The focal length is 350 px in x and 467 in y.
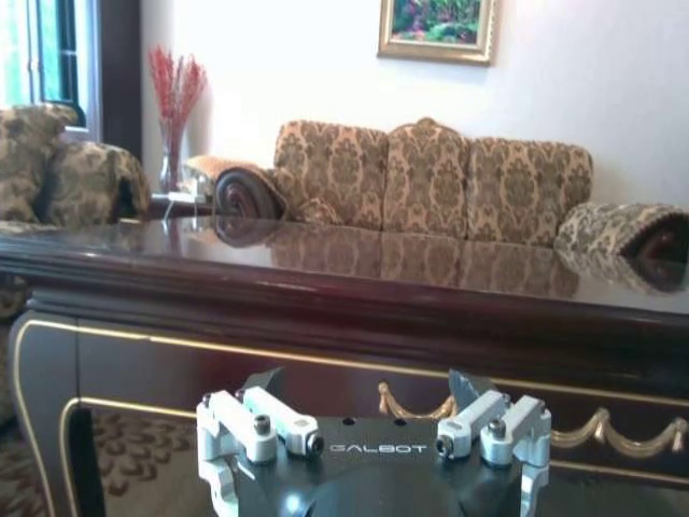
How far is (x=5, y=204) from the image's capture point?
43.72 inches

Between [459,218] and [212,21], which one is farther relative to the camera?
[212,21]

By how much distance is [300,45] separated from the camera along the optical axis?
8.493 feet

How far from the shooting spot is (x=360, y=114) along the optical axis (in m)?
2.590

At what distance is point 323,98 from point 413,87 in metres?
0.666

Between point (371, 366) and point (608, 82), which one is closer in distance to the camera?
point (371, 366)

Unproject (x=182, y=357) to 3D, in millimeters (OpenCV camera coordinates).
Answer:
(-278, 121, 582)

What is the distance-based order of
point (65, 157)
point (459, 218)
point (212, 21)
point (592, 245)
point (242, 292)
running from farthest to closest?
point (212, 21), point (459, 218), point (592, 245), point (65, 157), point (242, 292)

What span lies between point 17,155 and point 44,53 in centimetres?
167.4

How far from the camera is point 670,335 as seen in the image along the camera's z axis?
1.632 ft

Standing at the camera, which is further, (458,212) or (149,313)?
(458,212)

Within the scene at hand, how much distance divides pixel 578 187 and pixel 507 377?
81.70 inches

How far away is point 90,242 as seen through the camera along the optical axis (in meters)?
0.577

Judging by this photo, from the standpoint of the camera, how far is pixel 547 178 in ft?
7.167

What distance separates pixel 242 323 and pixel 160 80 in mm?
2454

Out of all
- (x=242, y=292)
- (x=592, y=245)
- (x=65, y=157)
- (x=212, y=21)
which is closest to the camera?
(x=242, y=292)

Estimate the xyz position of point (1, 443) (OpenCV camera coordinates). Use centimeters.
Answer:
(-99.9, 39.5, 100.5)

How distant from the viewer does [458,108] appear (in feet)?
8.290

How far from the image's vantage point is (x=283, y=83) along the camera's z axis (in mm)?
2621

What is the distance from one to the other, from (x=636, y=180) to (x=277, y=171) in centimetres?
248.4

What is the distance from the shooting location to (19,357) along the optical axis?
600 millimetres

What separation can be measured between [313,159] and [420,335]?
1.908 m

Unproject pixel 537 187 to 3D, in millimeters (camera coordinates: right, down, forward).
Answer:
(1183, -341, 2185)
